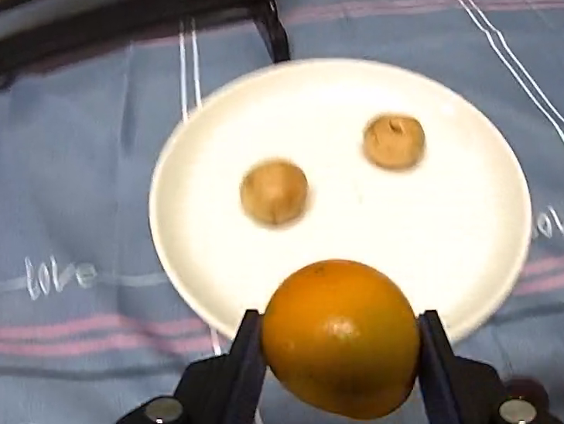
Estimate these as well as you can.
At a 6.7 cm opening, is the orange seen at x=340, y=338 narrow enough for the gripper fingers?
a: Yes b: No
a

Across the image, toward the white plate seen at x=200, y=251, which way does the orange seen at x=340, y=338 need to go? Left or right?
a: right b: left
b

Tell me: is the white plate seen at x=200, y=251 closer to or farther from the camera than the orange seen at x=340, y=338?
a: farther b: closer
a

